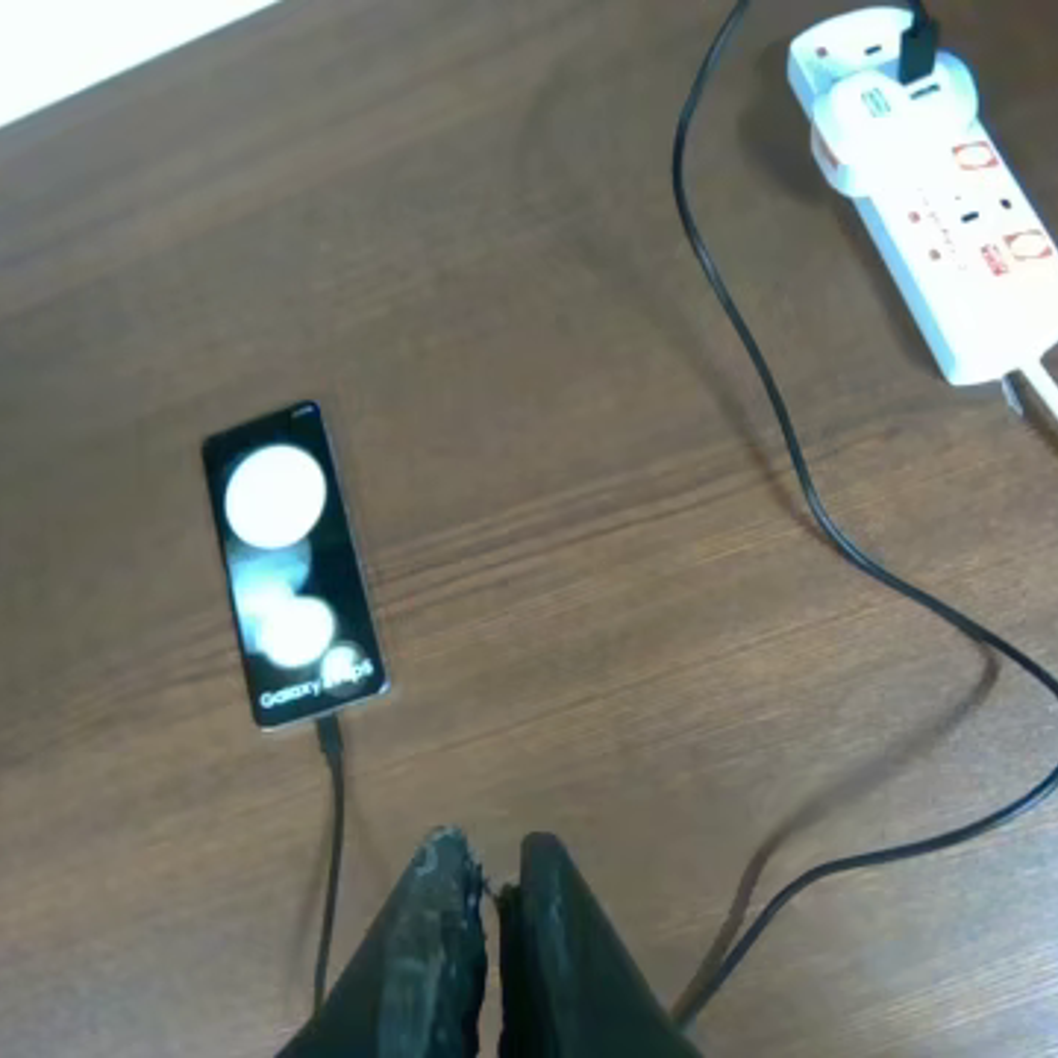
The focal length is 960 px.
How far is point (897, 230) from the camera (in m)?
0.455
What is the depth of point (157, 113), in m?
0.614
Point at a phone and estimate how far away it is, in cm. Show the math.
Location: (283, 527)
Endpoints: (229, 579), (355, 549)
Size in pixels = sqrt((355 - 229)^2 + (579 - 549)^2) = 130 px
Physical size: about 6.9 cm
Distance = focal length * physical size / size in pixels = 960 * 6.9 / 130 = 51.0 cm
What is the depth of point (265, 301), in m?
0.552
